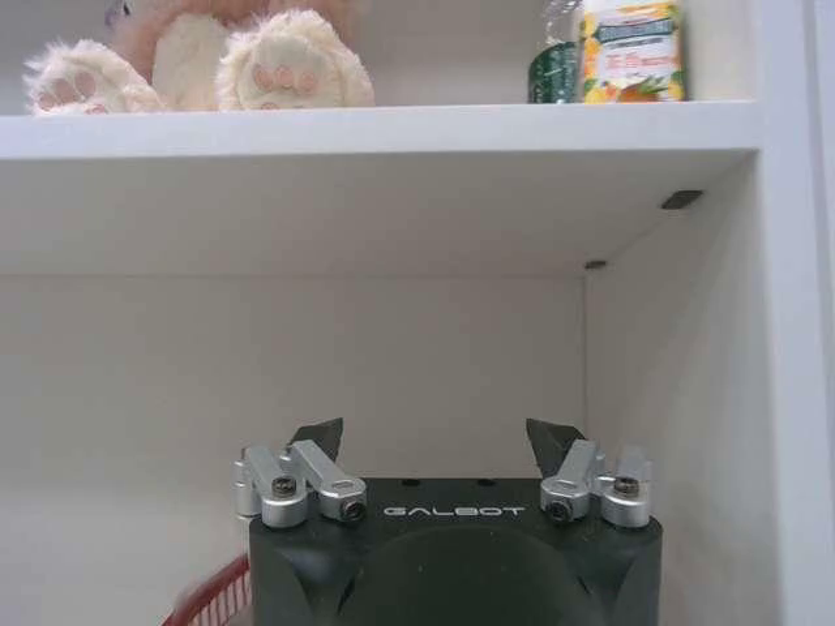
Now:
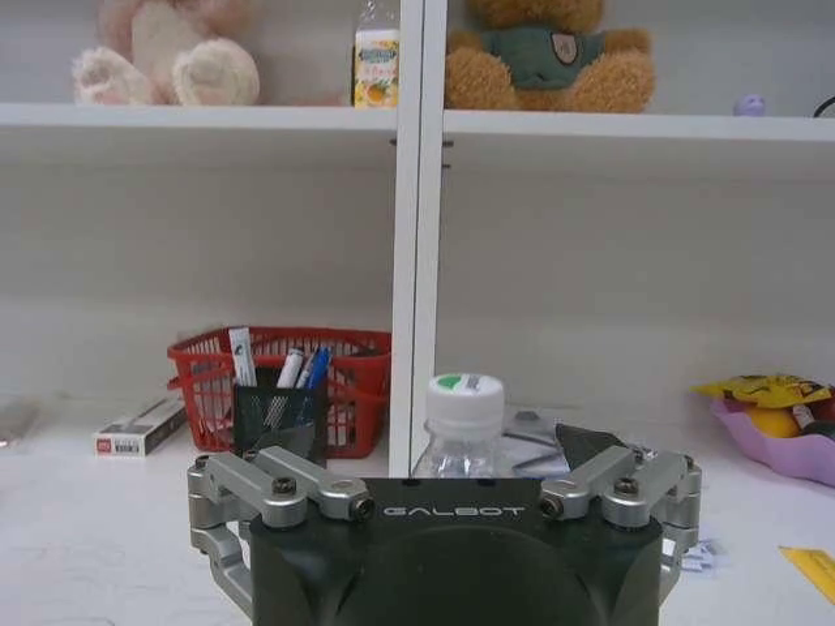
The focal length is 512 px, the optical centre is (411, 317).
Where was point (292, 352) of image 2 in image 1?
out of view
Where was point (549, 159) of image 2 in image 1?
out of view
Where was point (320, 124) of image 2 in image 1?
[565, 146]
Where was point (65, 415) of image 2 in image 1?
out of view
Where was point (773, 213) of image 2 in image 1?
out of view
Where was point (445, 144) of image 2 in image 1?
hidden
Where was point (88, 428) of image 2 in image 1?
out of view
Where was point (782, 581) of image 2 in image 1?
out of view
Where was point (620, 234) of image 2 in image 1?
out of view
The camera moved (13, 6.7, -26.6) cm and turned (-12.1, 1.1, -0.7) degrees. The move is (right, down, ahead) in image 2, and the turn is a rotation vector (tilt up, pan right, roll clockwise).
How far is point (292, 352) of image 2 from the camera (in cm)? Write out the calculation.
Match in image 1: out of view, so can't triangulate
Depth: about 49.9 cm
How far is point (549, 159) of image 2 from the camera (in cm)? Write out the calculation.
Match in image 1: out of view, so can't triangulate
Depth: about 54.2 cm
